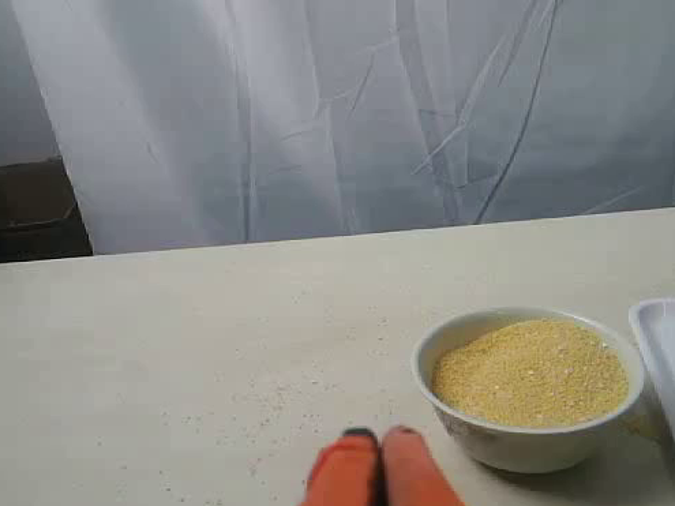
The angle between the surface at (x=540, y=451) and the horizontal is 72 degrees.
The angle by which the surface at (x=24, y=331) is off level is 0 degrees.
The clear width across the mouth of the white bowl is 119 mm.
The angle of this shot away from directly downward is 66 degrees.
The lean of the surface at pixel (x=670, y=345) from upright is 90 degrees.
